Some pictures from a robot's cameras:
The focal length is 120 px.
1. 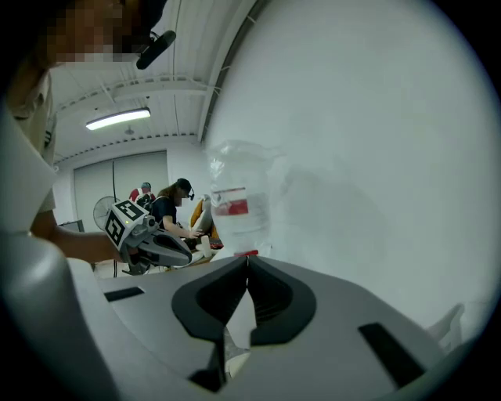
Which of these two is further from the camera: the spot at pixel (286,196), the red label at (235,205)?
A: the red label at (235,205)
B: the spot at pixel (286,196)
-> B
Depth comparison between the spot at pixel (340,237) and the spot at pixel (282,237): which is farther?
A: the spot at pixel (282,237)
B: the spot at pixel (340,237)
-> A
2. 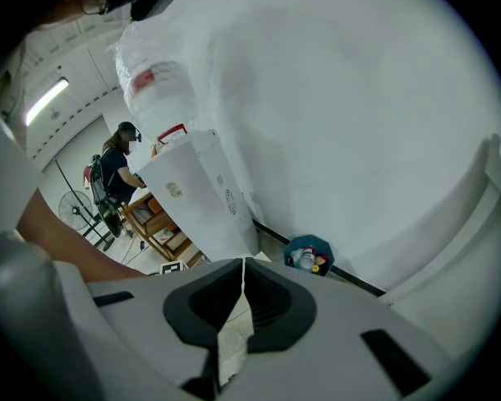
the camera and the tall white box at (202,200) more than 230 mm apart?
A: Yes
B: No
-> A
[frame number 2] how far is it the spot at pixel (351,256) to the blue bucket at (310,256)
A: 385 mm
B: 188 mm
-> B
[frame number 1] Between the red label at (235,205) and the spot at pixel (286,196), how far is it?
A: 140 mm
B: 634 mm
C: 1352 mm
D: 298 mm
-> D
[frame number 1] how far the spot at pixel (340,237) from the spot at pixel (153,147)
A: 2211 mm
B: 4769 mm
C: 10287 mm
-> B
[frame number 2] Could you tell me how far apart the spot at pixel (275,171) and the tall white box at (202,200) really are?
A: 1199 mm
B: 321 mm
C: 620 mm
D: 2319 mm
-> B
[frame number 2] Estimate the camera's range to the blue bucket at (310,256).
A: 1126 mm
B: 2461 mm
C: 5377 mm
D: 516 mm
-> D
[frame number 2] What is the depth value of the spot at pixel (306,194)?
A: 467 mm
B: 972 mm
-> A
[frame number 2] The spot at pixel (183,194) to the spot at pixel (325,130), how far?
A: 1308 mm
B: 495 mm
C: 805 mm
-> B
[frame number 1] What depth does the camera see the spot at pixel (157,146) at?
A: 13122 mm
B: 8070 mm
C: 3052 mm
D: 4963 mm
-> C
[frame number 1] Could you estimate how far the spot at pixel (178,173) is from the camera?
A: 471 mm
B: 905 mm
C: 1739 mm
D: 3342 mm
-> D
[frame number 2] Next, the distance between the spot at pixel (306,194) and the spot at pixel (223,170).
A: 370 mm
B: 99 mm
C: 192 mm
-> A
